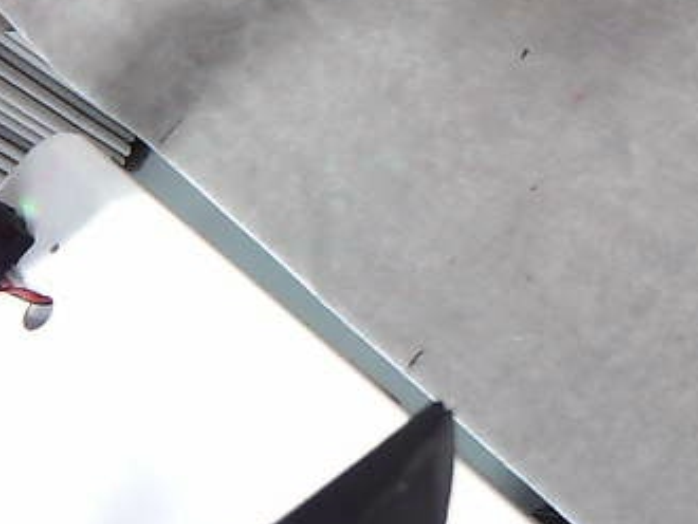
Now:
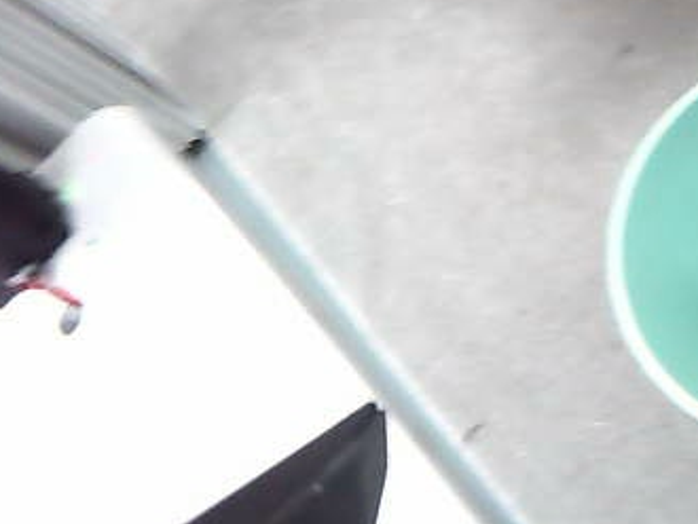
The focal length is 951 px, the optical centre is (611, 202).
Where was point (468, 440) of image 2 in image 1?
[412, 365]
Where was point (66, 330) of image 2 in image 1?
[32, 327]
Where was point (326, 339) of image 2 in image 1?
[282, 302]
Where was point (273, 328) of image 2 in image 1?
[233, 299]
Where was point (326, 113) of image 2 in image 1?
[267, 121]
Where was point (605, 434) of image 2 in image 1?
[526, 344]
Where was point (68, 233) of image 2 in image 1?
[30, 241]
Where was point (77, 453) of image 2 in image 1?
[53, 424]
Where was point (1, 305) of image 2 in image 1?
out of view
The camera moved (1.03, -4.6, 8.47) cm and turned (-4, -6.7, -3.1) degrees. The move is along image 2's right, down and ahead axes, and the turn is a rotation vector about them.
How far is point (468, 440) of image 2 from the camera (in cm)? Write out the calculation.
Same point in image 1: (412, 365)
Lens distortion: small
Without the rotation = (412, 365) rotated by (4, 6.7, 3.1) degrees = (521, 287)
Shift in y = 287 - 440 = -153 px
Pixels from centre = 287 - 202 = 85 px
Depth = (focal length * move down - pixels from centre * move ahead) / shift = (951 * (-4.6) - 85 * 8.47) / (-153) = (-4374.6 - 719.95) / (-153) = -5094.55 / (-153) = 33.3 cm
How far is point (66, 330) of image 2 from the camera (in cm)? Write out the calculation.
Same point in image 1: (32, 327)
Lens distortion: small
Without the rotation = (32, 327) rotated by (4, 6.7, 3.1) degrees = (174, 228)
Shift in x = 174 - 66 = 108 px
Pixels from centre = 174 - 611 = -437 px
Depth = (focal length * move right - pixels from centre * move ahead) / shift = (951 * 1.03 - (-437) * 8.47) / 108 = (979.53 - (-3701.39)) / 108 = 4680.92 / 108 = 43.3 cm
